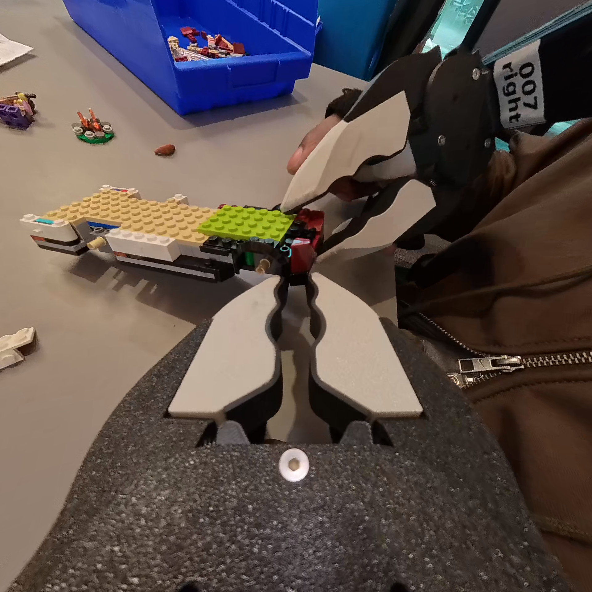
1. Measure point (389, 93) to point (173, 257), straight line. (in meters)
0.148 meters.
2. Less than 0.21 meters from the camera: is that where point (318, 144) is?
Yes.
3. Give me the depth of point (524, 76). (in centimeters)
13.5 centimeters.
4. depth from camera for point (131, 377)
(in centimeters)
14.9 centimeters.
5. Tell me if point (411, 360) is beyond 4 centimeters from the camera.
Yes.
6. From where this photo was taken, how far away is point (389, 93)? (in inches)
5.3 inches.
